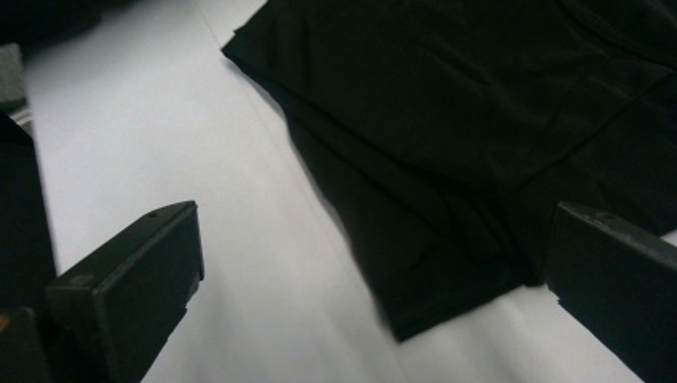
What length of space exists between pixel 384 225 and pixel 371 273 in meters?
0.019

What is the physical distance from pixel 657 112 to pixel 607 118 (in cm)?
1.7

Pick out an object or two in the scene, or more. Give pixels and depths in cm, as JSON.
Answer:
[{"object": "cloth", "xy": [478, 144], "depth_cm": 13.5}]

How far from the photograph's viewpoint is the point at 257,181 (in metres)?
0.155

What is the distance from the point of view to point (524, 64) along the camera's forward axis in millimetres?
148

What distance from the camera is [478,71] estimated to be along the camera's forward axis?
15.1 cm

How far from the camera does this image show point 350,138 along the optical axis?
0.149m

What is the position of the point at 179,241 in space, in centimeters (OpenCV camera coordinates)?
(-3.7, 1.2, 8.1)

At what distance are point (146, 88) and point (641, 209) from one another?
22.5cm

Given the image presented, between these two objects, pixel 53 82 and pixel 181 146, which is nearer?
pixel 181 146

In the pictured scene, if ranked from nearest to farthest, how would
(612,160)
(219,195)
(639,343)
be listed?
(639,343), (612,160), (219,195)

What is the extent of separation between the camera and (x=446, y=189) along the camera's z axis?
0.439ft

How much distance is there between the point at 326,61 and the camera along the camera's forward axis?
16.3cm

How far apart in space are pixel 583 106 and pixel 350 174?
0.314ft

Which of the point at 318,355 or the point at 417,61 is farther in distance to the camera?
the point at 417,61

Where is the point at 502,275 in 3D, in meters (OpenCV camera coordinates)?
(0.058, 0.030, 0.122)

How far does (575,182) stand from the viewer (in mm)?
123

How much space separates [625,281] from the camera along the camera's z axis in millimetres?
70
